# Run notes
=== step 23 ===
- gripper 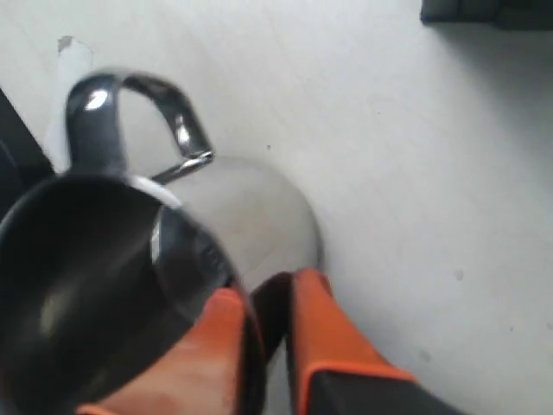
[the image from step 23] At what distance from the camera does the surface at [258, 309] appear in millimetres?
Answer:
100
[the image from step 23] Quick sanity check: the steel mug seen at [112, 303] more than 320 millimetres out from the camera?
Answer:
Nope
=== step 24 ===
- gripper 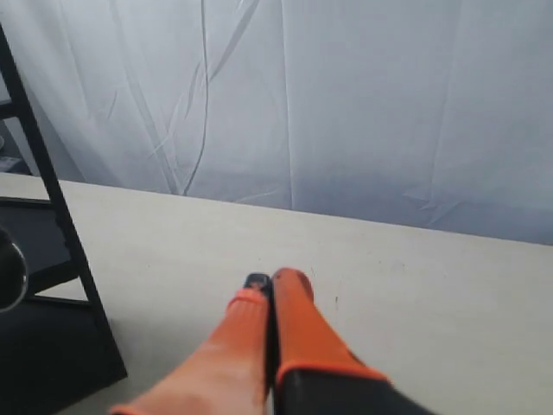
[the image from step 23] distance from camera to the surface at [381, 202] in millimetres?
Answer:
159
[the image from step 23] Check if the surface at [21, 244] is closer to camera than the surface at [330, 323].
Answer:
Nope
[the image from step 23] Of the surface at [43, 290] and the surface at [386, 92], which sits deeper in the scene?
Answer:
surface at [386, 92]
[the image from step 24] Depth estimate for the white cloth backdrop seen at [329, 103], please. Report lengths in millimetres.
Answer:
697
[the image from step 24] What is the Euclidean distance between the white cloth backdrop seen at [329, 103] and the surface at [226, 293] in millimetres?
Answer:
341
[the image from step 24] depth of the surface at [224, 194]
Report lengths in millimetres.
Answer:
877
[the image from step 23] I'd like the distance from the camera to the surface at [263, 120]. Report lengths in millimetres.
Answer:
172
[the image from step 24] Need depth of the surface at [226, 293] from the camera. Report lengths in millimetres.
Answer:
583
